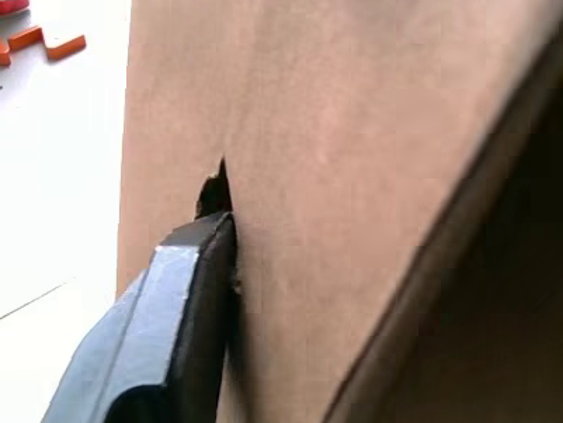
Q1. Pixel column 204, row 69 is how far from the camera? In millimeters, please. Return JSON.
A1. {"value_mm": 109}

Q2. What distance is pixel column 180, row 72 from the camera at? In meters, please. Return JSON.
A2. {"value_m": 0.124}

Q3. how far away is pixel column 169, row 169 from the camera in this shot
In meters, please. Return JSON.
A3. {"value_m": 0.128}

